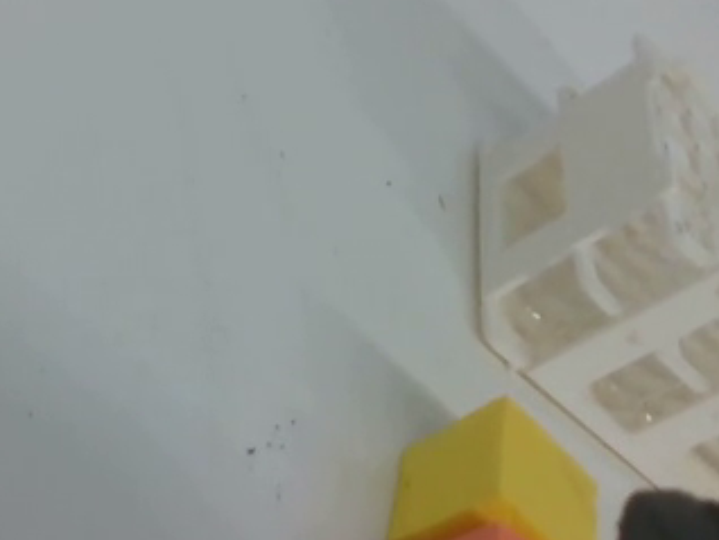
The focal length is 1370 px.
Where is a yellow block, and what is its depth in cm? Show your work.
Position in the image: (487, 471)
Endpoints: (401, 474), (594, 495)
Apparent size = sqrt((594 - 401)^2 + (495 - 474)^2) = 194 px
Physical size ≈ 4.6 cm
Distance = focal length * physical size / apparent size = 1370 * 4.6 / 194 = 32.5 cm
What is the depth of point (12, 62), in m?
0.34
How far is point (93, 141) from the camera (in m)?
0.34
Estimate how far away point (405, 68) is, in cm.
48.6
